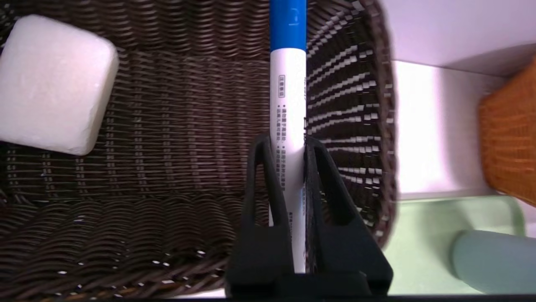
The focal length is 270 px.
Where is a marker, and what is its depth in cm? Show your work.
Position in the image: (287, 97)
Edges: (270, 136), (304, 136)
Size in the image = 304 − 270 = 34 px
True size ≈ 1.5 cm
Distance from the camera = focal length × true size ÷ size in the image = 270 × 1.5 ÷ 34 = 11.9 cm
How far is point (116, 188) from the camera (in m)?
0.221
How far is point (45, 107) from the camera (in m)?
0.177
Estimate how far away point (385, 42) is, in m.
0.190
